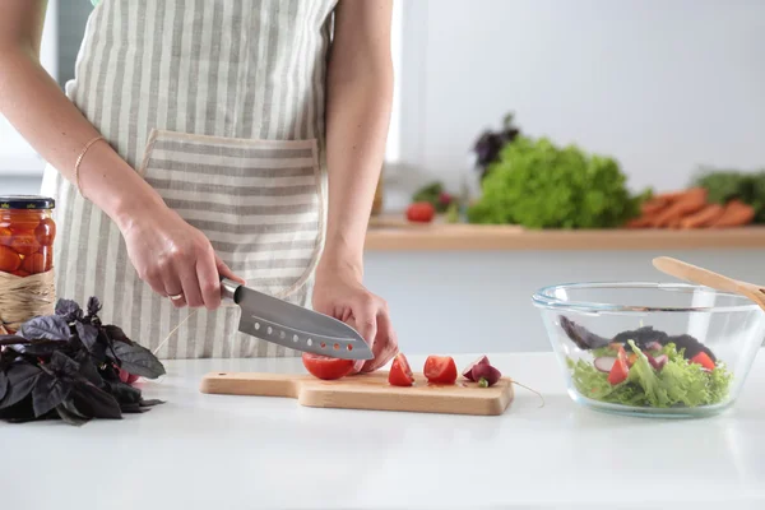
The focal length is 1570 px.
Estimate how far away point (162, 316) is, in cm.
191.5
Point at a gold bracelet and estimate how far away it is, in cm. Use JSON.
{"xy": [80, 161], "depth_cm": 175.9}
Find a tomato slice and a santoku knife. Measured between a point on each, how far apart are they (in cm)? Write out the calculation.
Tomato slice: at (327, 366), depth ≈ 158.5 cm
Santoku knife: at (293, 324), depth ≈ 157.9 cm
Offset in the image plane ≈ 5.4 cm
Depth offset = 158.5 - 157.9 = 0.6 cm
Straight-line distance = sqrt(offset in the image plane^2 + depth offset^2) = sqrt(5.4^2 + 0.6^2) = 5.4 cm
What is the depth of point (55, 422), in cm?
145.5
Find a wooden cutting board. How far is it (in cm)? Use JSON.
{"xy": [366, 392], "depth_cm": 152.5}
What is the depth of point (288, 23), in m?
1.96
